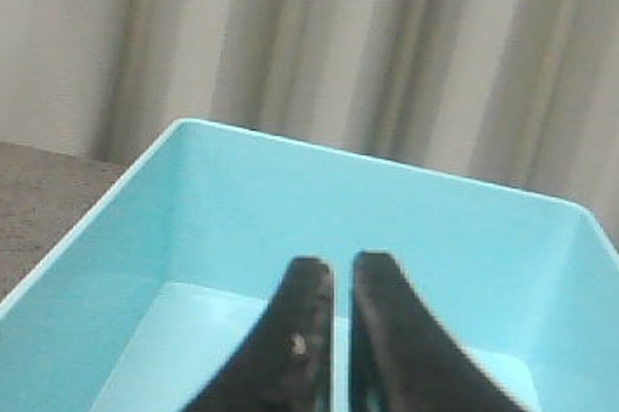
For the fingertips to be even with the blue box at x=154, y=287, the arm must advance 32.4 cm.
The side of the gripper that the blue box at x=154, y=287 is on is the left.
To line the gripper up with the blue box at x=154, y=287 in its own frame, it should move 9.9 cm to the left and 18.9 cm down.
